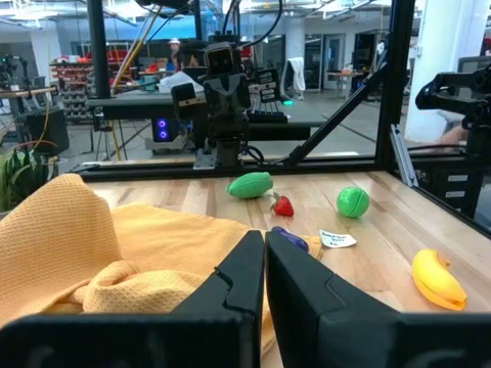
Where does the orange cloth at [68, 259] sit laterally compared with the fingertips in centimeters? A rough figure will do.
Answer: 17 centimetres to the left
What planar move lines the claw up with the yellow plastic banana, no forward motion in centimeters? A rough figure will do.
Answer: 22 centimetres to the right, 17 centimetres down
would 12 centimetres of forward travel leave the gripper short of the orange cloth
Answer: Yes
